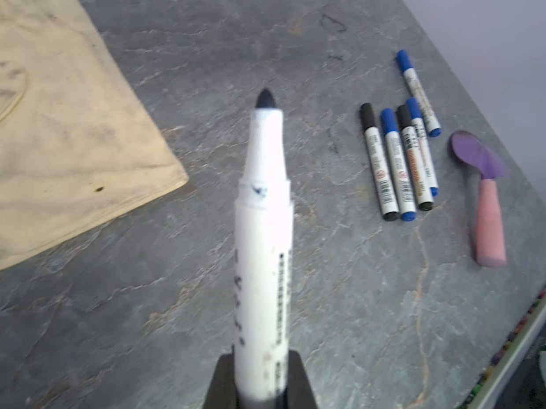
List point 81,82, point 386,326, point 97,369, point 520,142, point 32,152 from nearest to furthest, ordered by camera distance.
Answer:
1. point 97,369
2. point 32,152
3. point 81,82
4. point 386,326
5. point 520,142

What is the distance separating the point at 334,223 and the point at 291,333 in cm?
10.3

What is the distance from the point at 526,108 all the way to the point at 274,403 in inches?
24.13

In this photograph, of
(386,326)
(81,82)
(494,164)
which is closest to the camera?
(81,82)

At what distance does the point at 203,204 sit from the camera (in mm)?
229

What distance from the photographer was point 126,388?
0.165m

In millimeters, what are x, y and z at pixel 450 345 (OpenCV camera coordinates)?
(164, 122, 289)

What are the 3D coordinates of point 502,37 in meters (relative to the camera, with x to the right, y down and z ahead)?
(0.359, -0.247, 0.493)

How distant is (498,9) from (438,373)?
1.703 feet

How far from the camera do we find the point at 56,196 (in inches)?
7.05

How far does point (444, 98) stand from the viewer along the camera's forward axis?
0.480 metres

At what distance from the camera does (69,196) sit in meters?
0.183

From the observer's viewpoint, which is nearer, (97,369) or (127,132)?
(97,369)

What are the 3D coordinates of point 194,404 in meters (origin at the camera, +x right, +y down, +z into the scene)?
(-0.048, 0.113, 0.177)

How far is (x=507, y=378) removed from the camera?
1.006 feet

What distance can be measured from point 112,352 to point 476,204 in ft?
1.408

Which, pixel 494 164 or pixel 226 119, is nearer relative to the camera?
pixel 226 119

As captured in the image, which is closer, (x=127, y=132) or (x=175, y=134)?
(x=127, y=132)

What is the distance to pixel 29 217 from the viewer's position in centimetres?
16.6

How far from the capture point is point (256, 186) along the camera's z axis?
5.9 centimetres

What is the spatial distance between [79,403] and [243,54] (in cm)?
30.6

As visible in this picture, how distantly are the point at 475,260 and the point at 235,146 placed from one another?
0.297m

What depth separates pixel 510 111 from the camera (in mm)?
508
